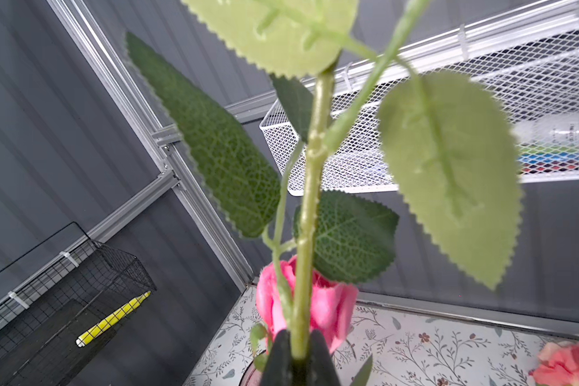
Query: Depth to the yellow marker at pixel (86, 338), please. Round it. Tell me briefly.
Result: 47 centimeters or so.
